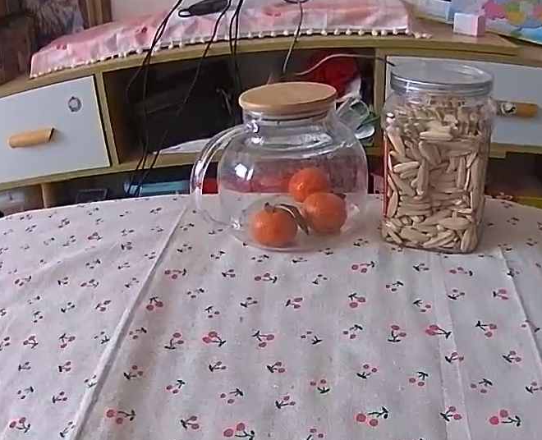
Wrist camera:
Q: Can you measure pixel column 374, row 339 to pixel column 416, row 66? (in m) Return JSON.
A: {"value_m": 0.229}
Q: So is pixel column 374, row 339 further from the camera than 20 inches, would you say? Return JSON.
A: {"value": false}
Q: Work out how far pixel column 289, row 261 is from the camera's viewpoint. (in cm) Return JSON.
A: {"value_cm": 42.4}
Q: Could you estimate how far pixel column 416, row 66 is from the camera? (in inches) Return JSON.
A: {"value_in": 15.8}
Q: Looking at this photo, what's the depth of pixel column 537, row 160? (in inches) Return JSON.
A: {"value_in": 43.9}
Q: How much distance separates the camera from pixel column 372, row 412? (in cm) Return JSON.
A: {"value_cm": 27.7}
